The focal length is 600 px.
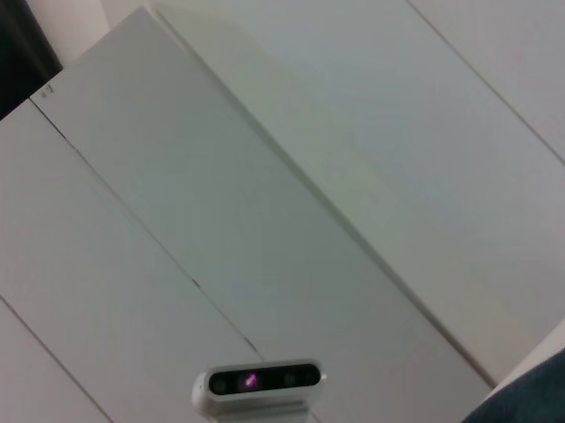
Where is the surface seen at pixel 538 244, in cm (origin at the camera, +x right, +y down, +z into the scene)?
(34.6, 4.5, 81.8)

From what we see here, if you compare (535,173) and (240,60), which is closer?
(535,173)

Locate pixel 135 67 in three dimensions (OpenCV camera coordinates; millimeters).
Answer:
(-364, -356, 1492)

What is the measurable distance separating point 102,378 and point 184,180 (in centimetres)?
51.6

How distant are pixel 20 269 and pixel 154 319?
0.348m

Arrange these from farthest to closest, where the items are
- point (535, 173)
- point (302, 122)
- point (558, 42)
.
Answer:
1. point (302, 122)
2. point (535, 173)
3. point (558, 42)

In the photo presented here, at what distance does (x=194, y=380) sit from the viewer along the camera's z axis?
1.434m

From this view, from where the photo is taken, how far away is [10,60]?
3345mm

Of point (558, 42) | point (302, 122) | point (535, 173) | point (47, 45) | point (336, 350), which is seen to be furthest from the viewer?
point (47, 45)

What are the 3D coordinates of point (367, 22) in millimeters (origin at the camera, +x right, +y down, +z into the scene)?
(107, -238, 762)

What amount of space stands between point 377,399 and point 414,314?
22.1 centimetres

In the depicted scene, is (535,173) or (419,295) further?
(419,295)

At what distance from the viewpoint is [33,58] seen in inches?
121.01

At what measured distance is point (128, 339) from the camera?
4.738 feet

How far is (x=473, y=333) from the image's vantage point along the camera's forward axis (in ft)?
4.219

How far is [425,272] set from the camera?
124.8cm

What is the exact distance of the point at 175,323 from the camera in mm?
1446

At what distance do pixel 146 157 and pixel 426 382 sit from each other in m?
0.869

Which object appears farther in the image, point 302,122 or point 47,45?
point 47,45

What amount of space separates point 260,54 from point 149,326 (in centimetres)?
70.5

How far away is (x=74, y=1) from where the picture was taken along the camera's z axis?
2024 mm

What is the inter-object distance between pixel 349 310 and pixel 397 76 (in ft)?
2.534

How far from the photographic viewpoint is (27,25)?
2.871m
